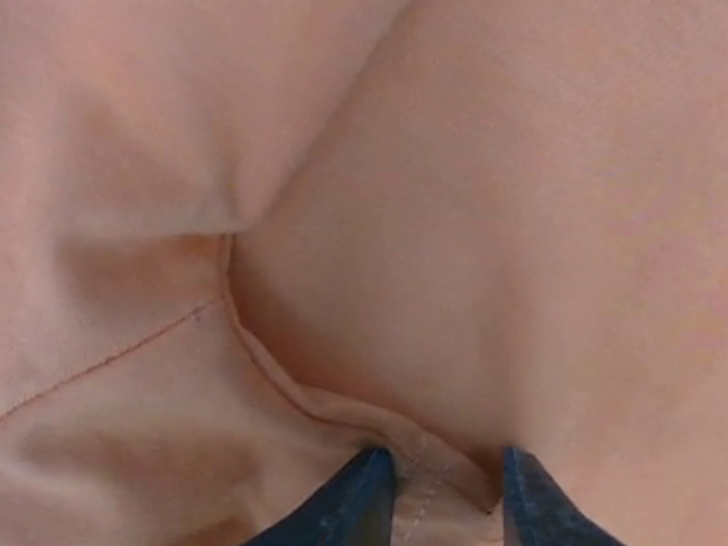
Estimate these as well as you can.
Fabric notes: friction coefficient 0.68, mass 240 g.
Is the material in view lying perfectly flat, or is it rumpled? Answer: Rumpled, with soft folds
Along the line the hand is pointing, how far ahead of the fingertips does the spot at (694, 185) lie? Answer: Approximately 0.025 m.
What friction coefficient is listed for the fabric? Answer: The listed friction coefficient is 0.68.
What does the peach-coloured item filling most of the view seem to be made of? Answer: It seems to be made of a smooth woven fabric.
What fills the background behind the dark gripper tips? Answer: Peach-coloured fabric
